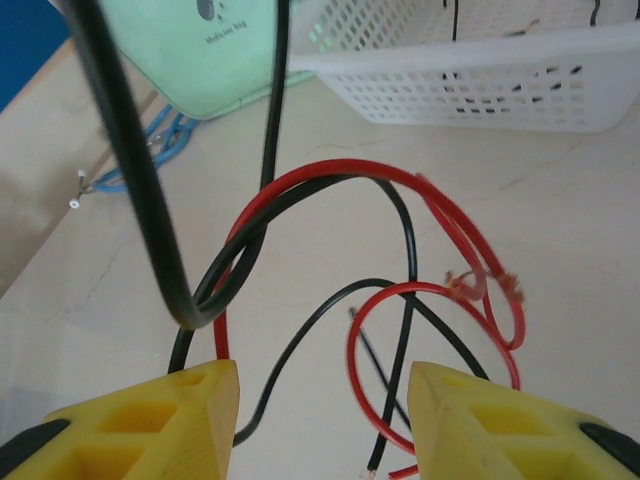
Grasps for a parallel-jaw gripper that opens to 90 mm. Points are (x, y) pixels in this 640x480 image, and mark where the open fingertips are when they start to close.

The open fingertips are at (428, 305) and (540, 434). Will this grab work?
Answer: No

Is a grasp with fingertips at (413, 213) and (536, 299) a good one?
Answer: No

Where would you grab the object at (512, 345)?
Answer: [[421, 393], [441, 273]]

